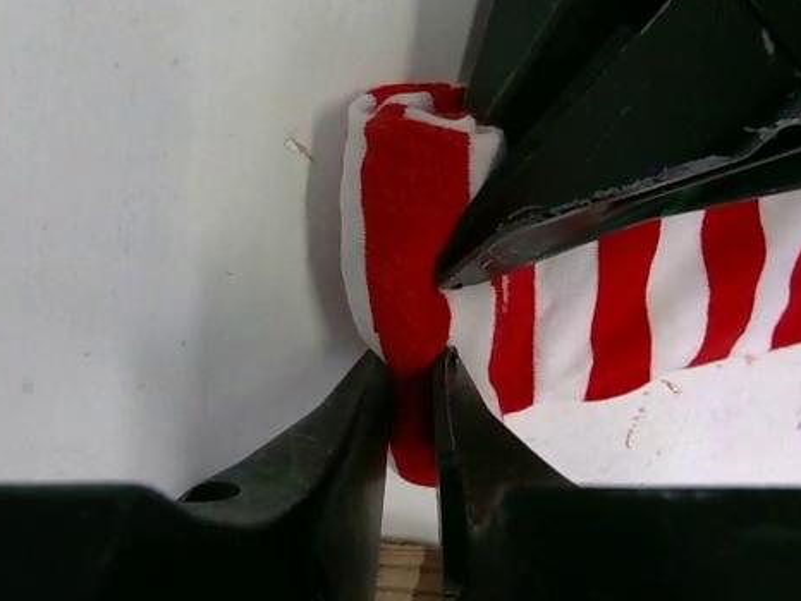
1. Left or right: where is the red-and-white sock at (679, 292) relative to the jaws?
Right
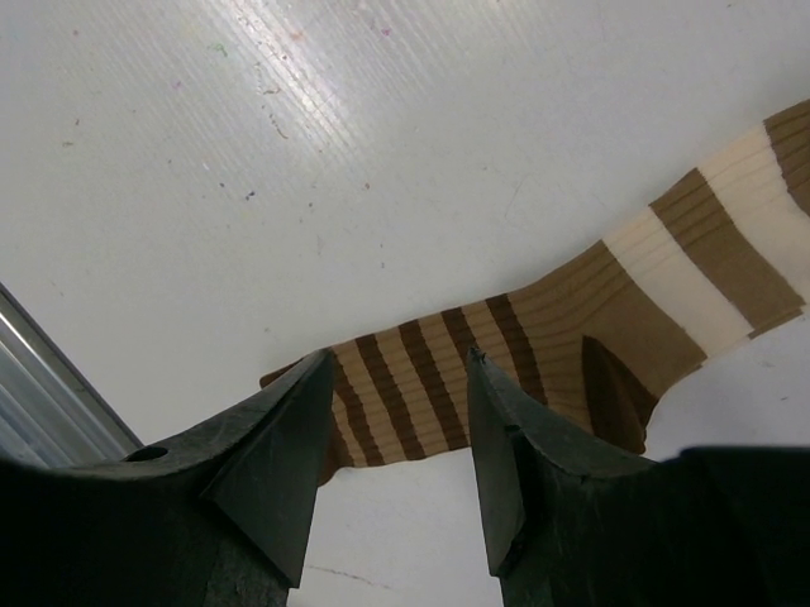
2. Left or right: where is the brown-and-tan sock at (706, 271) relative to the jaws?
Right
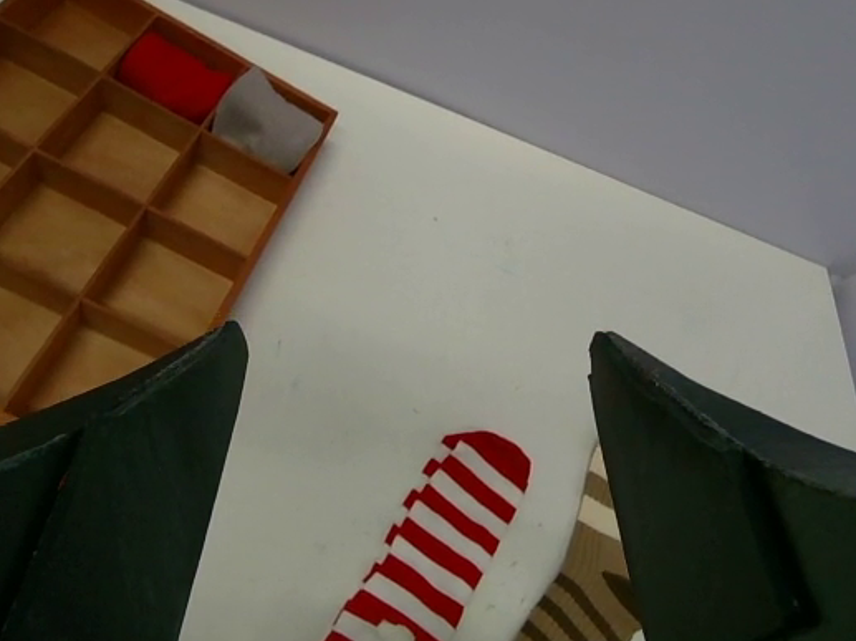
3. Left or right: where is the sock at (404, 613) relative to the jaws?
Left
